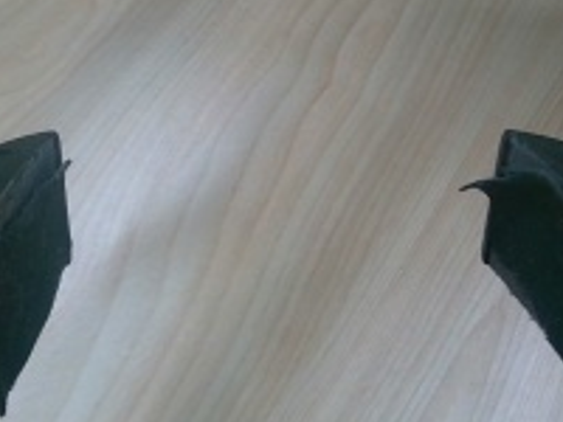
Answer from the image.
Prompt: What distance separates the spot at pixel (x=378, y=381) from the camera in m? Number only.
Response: 0.225

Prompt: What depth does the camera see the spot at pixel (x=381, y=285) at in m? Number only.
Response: 0.242

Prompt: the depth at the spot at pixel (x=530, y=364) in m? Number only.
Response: 0.233

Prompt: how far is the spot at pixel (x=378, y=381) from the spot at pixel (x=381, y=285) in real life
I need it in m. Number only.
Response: 0.037

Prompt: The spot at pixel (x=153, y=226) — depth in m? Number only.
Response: 0.245

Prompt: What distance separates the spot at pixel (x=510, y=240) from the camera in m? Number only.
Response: 0.103

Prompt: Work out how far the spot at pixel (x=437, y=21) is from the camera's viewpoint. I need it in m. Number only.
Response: 0.312

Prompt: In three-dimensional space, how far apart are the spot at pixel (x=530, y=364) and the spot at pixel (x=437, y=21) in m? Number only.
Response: 0.172

